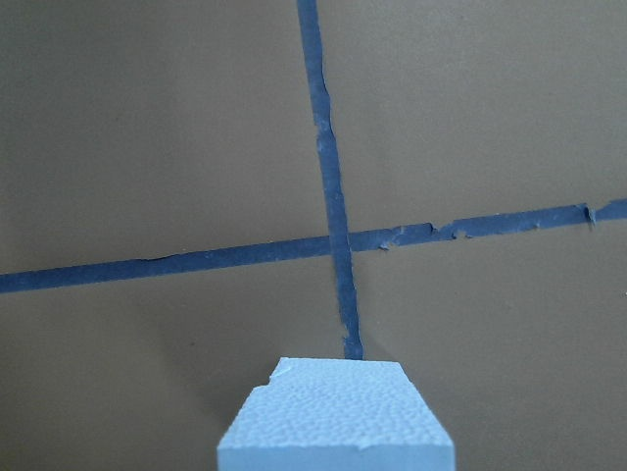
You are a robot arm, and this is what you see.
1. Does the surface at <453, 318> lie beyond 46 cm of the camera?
no
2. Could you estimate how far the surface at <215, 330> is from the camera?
approx. 23.3 cm
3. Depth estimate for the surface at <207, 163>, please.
approx. 23.5 cm
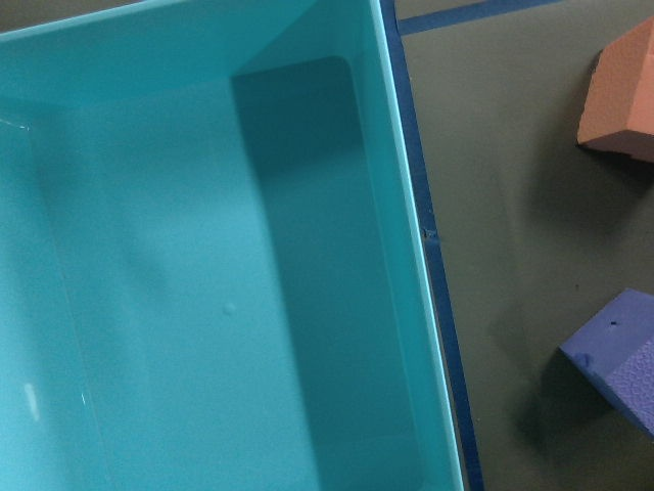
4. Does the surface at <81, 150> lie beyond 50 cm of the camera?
no
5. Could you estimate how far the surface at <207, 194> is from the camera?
approx. 32.0 cm
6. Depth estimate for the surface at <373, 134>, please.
approx. 27.3 cm
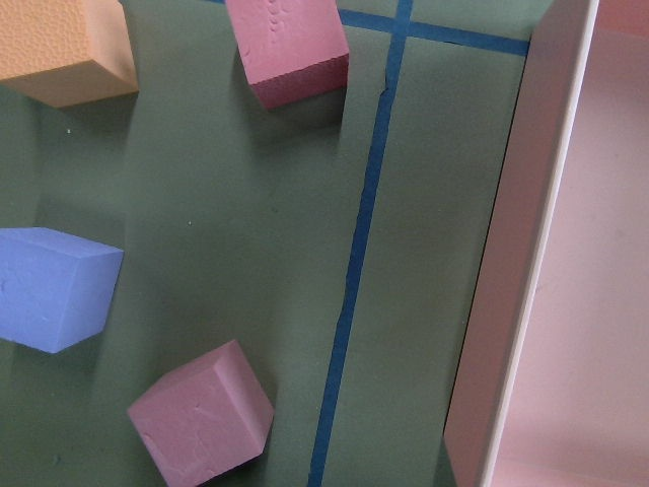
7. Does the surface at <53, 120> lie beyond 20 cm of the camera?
yes
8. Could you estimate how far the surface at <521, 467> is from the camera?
approx. 32.7 cm
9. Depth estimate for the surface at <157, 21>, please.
approx. 32.3 cm
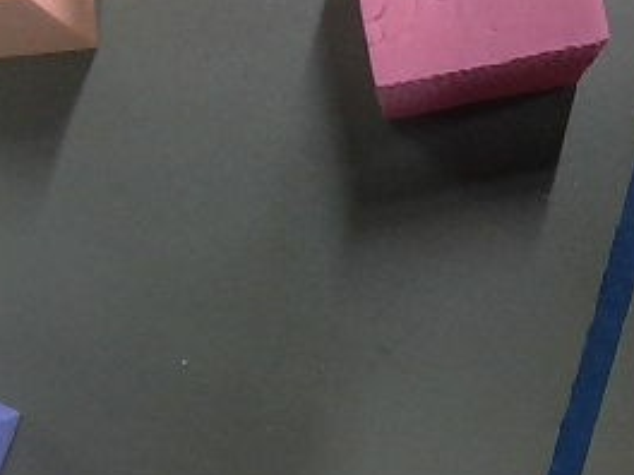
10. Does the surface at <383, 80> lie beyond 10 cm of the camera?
yes
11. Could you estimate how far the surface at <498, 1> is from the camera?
approx. 27.6 cm
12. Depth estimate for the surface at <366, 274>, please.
approx. 33.4 cm
